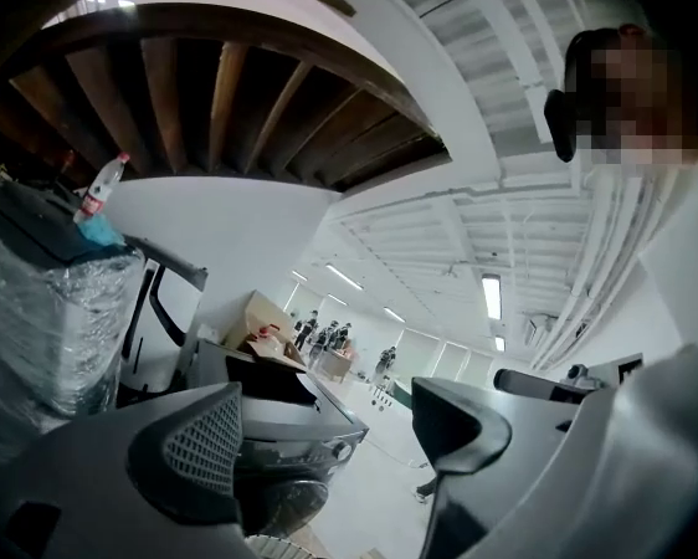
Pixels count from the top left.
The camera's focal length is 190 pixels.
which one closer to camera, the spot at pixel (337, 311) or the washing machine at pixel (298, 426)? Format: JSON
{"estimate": "washing machine at pixel (298, 426)"}
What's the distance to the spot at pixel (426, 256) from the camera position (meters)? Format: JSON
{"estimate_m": 2.66}
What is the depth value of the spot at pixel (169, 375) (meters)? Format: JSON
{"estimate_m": 0.79}
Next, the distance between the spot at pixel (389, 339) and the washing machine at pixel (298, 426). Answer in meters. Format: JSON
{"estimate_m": 6.13}
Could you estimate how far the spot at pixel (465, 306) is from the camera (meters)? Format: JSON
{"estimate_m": 3.44}
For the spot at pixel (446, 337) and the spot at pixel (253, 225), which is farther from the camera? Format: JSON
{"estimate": "spot at pixel (446, 337)"}
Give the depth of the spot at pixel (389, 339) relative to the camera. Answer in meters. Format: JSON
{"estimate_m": 6.16}
